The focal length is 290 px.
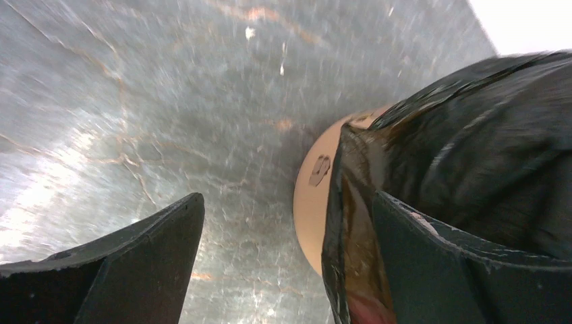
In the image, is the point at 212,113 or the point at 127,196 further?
the point at 212,113

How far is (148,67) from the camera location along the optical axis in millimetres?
241

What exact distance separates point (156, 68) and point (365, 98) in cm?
23.7

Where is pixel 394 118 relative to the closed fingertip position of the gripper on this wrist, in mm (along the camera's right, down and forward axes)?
(74, -50, 54)

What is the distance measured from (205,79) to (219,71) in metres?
0.016

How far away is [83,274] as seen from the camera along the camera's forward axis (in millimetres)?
63

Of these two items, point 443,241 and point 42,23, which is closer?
point 443,241

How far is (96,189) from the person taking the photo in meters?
0.227

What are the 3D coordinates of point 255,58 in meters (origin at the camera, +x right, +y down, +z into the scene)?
(-0.035, -0.103, 0.287)

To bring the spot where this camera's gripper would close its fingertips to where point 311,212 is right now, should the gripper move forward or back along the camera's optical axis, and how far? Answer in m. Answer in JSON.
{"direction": "forward", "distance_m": 0.121}

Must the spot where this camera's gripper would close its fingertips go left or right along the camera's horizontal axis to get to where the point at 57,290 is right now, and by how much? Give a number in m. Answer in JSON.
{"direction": "left", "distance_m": 0.043}

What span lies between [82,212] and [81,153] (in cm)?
4.5

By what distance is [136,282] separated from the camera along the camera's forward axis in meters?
0.084

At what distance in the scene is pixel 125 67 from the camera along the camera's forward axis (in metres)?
0.233

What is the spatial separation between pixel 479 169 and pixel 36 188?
0.932 feet

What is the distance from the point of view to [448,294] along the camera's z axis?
0.255ft

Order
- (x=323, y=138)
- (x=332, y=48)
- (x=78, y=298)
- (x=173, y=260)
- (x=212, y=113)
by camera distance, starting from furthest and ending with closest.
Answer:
(x=332, y=48) > (x=323, y=138) > (x=212, y=113) > (x=173, y=260) > (x=78, y=298)

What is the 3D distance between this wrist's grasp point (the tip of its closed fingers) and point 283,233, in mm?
171

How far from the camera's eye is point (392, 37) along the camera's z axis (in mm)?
379

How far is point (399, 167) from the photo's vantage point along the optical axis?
0.579 ft

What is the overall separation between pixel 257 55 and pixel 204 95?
6.8cm

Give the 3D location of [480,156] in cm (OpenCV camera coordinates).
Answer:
(9.1, -0.3, 13.9)

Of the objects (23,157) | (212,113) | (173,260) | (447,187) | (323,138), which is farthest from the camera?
(323,138)

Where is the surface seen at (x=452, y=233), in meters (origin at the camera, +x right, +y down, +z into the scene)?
(0.051, 0.022, 0.091)

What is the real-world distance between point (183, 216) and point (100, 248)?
40mm

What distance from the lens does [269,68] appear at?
11.61 inches

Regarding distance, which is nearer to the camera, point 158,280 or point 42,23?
point 158,280
